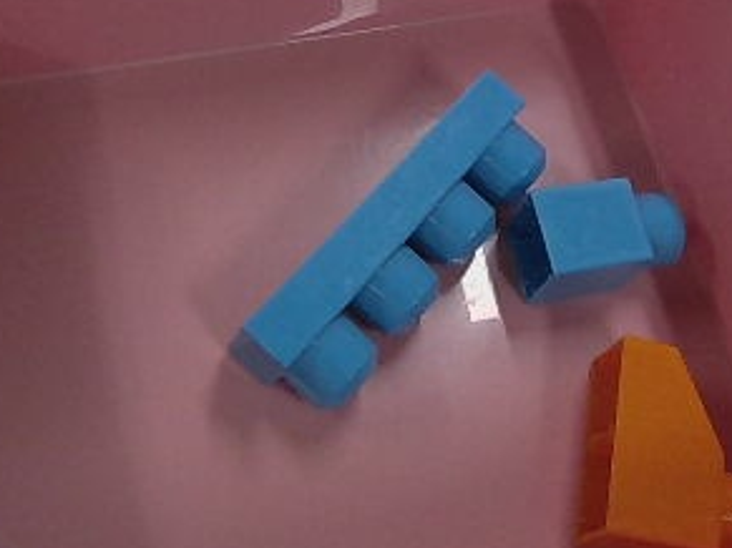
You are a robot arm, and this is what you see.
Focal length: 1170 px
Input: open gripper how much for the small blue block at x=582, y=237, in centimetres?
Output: About 3.7 centimetres
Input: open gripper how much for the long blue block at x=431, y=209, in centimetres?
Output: About 3.6 centimetres
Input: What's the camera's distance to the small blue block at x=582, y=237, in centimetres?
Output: About 39.5 centimetres
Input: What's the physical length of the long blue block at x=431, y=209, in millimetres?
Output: About 120 millimetres
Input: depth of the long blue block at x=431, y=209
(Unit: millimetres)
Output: About 388 millimetres
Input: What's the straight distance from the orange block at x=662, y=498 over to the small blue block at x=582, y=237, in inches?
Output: About 3.4 inches
